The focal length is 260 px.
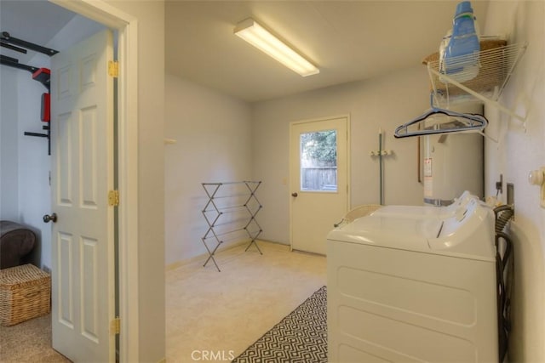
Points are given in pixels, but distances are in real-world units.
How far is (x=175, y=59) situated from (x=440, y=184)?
3130 mm

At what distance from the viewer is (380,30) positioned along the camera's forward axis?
2416 mm

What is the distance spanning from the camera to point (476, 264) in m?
0.85

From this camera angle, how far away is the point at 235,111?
448 centimetres

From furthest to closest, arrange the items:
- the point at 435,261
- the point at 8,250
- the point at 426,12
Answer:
the point at 8,250
the point at 426,12
the point at 435,261

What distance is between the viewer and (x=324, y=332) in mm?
2010

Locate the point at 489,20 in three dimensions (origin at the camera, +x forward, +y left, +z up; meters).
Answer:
(1.94, -1.64, 1.22)

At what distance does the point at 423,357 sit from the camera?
0.94m

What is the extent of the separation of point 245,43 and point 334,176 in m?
2.25

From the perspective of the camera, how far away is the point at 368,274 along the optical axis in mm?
1034

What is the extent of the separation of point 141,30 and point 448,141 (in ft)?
8.29

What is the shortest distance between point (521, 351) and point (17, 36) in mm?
4143

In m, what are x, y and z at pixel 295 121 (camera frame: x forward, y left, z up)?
(4.27, -0.39, 0.99)

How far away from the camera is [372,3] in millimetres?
2041

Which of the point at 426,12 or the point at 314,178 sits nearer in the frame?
the point at 426,12

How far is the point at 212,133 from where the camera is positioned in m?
4.06

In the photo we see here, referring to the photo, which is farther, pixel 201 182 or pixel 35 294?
pixel 201 182

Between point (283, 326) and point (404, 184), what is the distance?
7.81 feet

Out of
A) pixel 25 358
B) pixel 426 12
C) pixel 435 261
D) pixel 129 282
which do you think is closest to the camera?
pixel 435 261

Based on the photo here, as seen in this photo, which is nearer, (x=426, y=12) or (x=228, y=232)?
(x=426, y=12)

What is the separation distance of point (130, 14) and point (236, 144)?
3.04m

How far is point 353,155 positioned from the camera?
12.4 feet

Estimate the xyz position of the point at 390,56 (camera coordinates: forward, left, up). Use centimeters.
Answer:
(295, -136, 144)
